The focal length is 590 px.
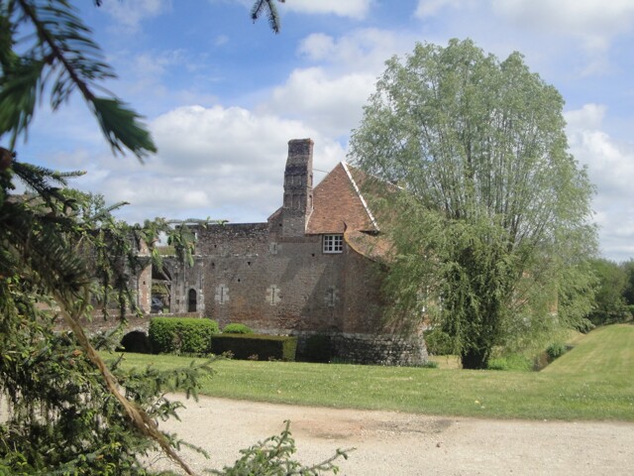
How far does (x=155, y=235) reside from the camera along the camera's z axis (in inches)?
144

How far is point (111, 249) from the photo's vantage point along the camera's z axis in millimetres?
3635

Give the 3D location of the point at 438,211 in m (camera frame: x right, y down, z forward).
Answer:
(3.87, -0.84, 18.83)

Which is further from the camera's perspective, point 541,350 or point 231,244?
point 231,244

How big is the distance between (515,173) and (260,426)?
1271 centimetres

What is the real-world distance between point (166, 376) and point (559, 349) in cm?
3329

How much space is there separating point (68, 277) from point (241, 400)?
31.5 feet

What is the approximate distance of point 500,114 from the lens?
18.5 metres

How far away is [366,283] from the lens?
20766 mm

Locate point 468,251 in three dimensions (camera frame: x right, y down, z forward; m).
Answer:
(4.64, 0.41, 18.14)

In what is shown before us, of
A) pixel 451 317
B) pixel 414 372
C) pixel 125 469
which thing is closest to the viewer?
pixel 125 469

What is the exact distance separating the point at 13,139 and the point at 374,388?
38.2 feet

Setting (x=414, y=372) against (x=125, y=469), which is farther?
(x=414, y=372)

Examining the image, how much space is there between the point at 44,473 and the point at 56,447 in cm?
57

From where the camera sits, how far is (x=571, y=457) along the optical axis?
7.17 meters

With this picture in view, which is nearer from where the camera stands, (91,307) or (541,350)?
(91,307)

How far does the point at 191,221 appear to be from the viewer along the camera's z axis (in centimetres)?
370

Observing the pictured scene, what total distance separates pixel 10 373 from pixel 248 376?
1006 centimetres

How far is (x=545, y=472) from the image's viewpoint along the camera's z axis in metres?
6.59

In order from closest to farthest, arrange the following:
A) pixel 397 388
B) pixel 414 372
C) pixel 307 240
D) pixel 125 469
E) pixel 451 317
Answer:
pixel 125 469
pixel 397 388
pixel 414 372
pixel 451 317
pixel 307 240

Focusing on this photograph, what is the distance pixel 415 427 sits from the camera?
8.76 metres

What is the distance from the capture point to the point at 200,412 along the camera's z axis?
31.9 ft

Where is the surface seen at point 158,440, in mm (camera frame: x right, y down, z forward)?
(-595, 763, 2227)
